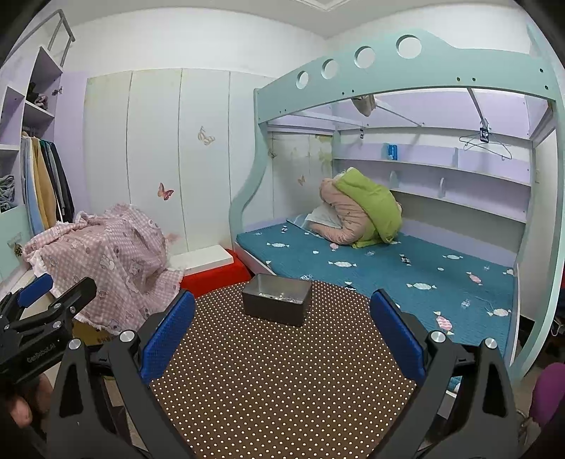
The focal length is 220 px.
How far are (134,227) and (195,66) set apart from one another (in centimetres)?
129.0

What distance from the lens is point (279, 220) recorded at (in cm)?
201.7

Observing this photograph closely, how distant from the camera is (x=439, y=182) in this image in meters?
1.30

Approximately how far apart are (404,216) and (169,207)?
6.252ft

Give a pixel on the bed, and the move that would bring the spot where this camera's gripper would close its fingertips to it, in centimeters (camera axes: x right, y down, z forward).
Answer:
(388,268), offset (64.2, 19.2, 106.2)

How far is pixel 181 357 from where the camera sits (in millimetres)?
347

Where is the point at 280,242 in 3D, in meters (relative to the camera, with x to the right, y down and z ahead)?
(-0.015, 0.091, 1.638)

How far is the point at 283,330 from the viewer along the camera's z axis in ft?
1.44

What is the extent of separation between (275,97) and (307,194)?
1.01 meters

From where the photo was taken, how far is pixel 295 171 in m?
1.98

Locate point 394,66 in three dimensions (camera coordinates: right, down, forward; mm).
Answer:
(454, -660, 606)

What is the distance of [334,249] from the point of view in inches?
58.96

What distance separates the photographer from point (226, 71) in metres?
1.38

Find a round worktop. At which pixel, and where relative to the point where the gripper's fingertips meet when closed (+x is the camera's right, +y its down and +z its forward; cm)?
(282, 381), offset (0.0, 22.4, 18.2)

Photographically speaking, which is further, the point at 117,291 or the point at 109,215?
the point at 109,215

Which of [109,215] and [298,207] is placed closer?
[109,215]

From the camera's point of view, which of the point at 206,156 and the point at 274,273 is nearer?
the point at 274,273

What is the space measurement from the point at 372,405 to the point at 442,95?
6.187ft

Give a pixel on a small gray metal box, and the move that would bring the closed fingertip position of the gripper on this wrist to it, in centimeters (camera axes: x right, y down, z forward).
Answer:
(277, 298), offset (-1.2, 10.6, 31.4)

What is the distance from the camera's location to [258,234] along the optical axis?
1781 mm
